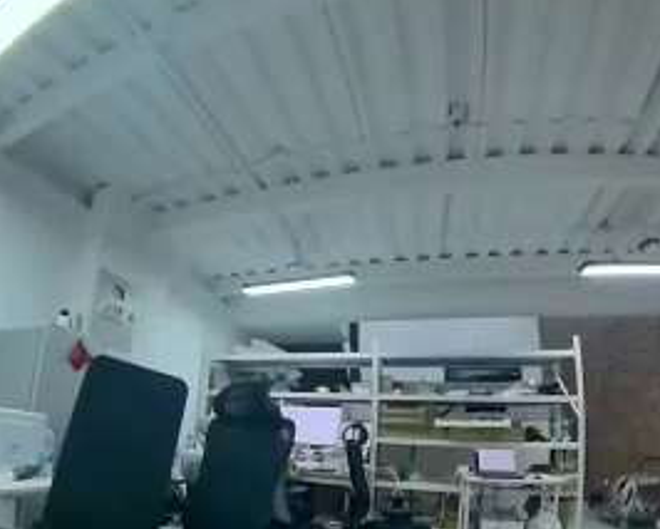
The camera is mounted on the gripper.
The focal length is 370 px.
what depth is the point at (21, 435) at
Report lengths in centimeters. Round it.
101 centimeters, roughly.
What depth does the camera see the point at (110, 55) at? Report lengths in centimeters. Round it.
Maybe 179 centimeters.
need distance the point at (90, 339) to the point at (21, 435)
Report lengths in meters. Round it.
Best guess: 0.98 meters.
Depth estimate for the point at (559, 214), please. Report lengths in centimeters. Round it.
It's 331 centimeters away.
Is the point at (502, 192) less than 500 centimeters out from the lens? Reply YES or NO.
YES.
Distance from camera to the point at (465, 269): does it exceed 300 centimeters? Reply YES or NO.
YES.
